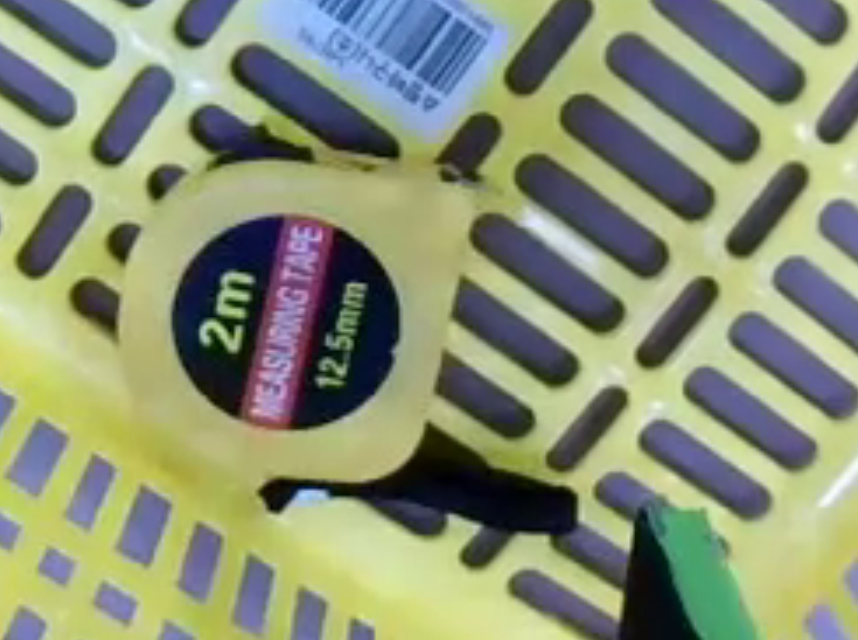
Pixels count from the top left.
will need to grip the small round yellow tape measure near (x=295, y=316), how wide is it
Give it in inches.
2.1 in
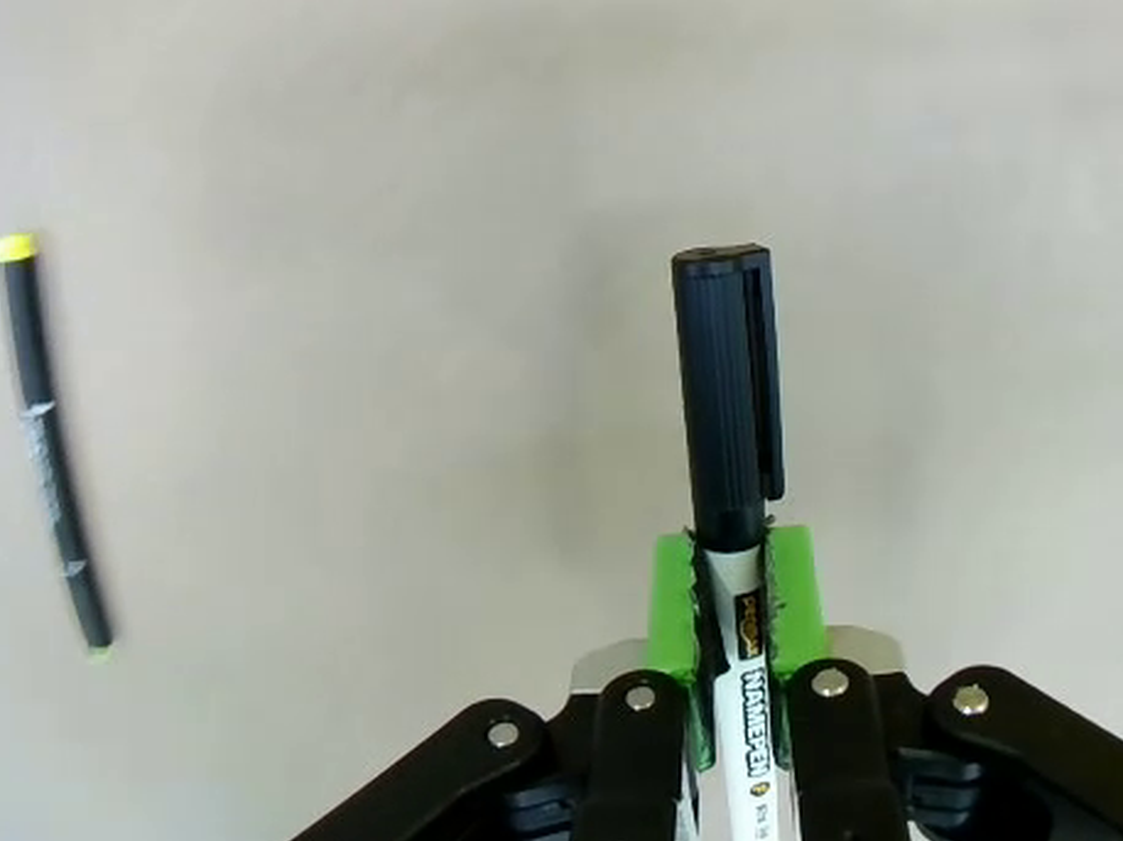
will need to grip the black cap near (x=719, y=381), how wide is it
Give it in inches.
0.6 in
